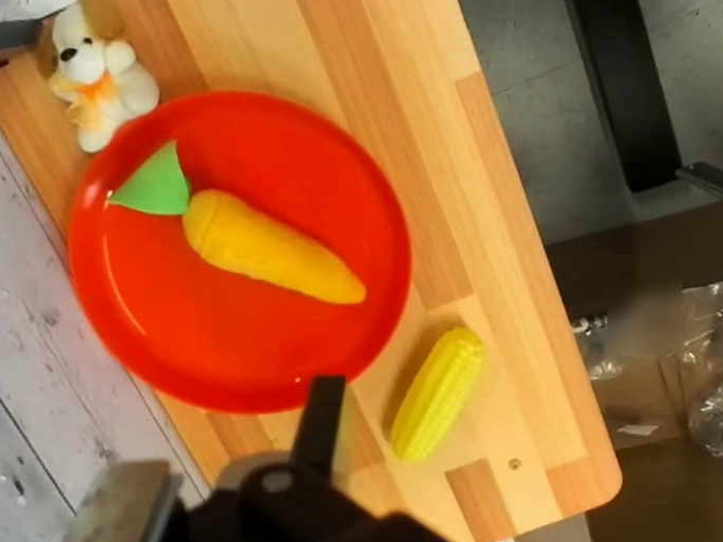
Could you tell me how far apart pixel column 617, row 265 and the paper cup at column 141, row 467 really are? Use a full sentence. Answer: I can't tell, because I don't see any paper cup.
Could you tell me how far apart pixel column 300, row 348 and pixel column 498, row 537 really are? Reply in plain English. Answer: Straight-line distance, pixel column 300, row 348 to pixel column 498, row 537: 18.5 centimetres.
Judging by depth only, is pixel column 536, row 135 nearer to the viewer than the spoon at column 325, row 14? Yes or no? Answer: The camera can't see the spoon from here.
Along the viewing direction, how far away is the orange-yellow toy carrot? Use a full sentence. Answer: Seen from the camera, the orange-yellow toy carrot lies at a depth of 41.0 centimetres.
Give the pixel coordinates of a red plate. Answer: column 231, row 340
Is the small plush dog more than 30 centimetres from where the picture was taken? Yes or no? Answer: Yes
